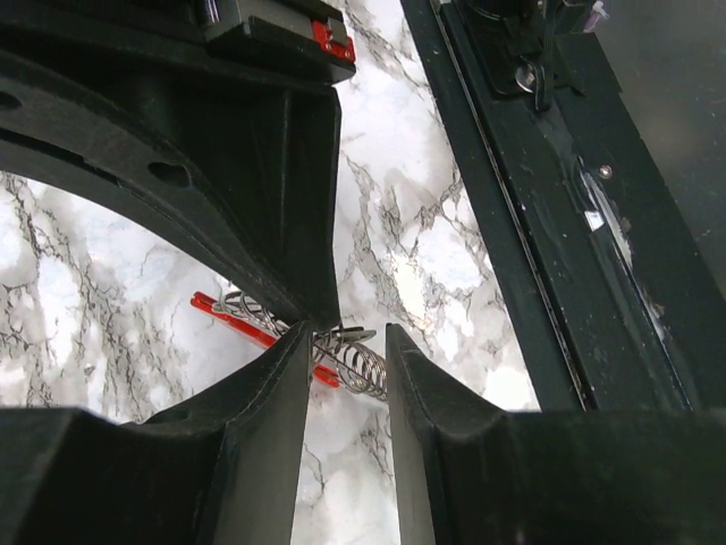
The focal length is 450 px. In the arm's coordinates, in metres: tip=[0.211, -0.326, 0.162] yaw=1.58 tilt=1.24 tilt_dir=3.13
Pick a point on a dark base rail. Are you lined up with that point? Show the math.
Dark base rail: at (533, 226)
Spot straight below the gripper: (346, 387)
Offset right in the image ≈ 0.139 m
Offset up in the image ≈ 0.119 m
Image right, in the arm's axes = (cos(yaw), sin(yaw)) = (cos(1.58), sin(1.58)) = (-0.009, 1.000)
Image up, in the arm's axes = (-sin(yaw), cos(yaw)) = (-1.000, -0.009)
Move = offset right * image right + offset up * image up = 0.139 * (-0.009, 1.000) + 0.119 * (-1.000, -0.009) = (-0.120, 0.138) m
Goal = tip + move = (0.211, -0.326) + (-0.120, 0.138) = (0.091, -0.188) m
Distance to move = sqrt((-0.120)^2 + 0.138^2) = 0.183 m
Lined up (within 0.02 m)? 0.183 >= 0.02, so no
